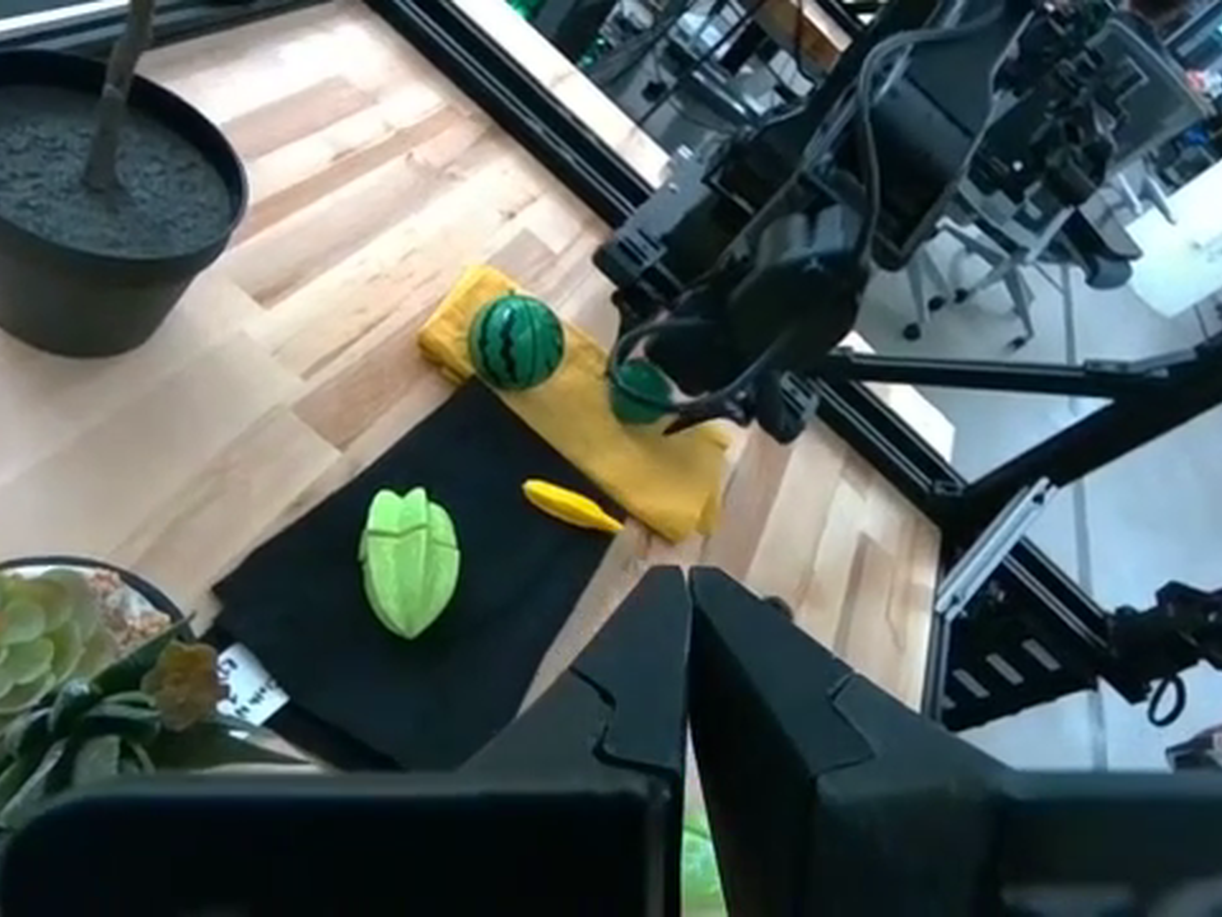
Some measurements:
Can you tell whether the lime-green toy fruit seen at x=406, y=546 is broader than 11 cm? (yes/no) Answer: no
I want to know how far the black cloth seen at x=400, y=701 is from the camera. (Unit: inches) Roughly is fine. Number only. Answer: 16
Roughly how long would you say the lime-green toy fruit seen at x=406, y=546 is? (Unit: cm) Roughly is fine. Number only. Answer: 7
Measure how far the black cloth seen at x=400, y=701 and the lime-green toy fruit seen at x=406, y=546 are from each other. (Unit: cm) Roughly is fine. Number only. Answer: 8
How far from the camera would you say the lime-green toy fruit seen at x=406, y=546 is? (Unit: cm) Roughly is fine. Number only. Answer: 42
